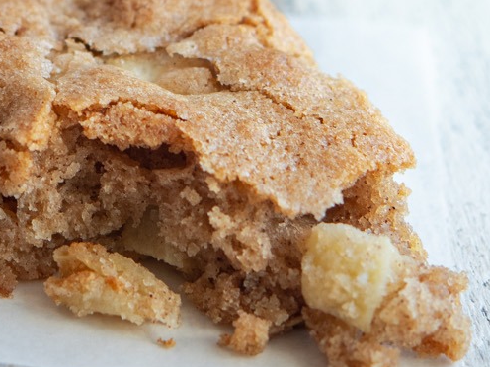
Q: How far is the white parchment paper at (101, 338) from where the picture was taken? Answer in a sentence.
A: From where the picture was taken, the white parchment paper at (101, 338) is about 40.5 centimeters away.
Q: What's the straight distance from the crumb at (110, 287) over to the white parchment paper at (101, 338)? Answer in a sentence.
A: The crumb at (110, 287) and the white parchment paper at (101, 338) are 0.8 centimeters apart.
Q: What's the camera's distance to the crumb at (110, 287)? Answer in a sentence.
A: The depth of the crumb at (110, 287) is 40.7 centimeters.
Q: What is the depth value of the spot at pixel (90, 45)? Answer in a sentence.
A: From where the picture was taken, the spot at pixel (90, 45) is about 43.1 centimeters away.
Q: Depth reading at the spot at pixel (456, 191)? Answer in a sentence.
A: In this image, the depth of the spot at pixel (456, 191) is roughly 44.1 centimeters.
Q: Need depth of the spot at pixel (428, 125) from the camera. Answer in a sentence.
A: The range from the camera to the spot at pixel (428, 125) is 45.1 centimeters.
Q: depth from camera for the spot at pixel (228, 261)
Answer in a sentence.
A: The camera is separated from the spot at pixel (228, 261) by 40.9 centimeters.
